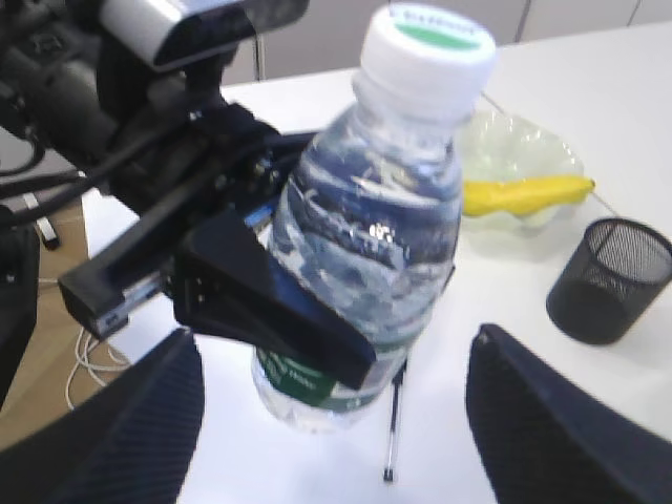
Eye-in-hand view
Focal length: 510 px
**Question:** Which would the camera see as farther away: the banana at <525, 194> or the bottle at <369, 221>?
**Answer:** The banana.

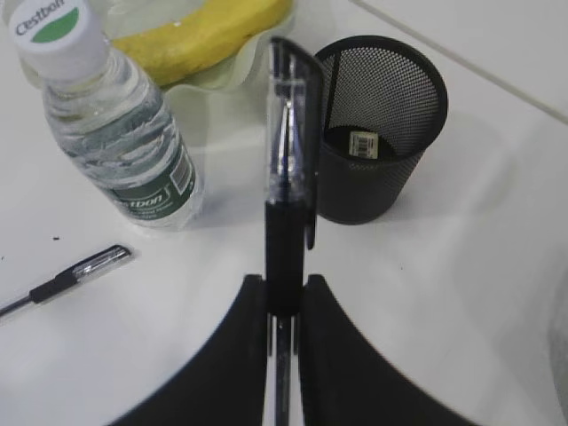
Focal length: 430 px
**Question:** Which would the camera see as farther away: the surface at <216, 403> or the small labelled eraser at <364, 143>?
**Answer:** The small labelled eraser at <364, 143>.

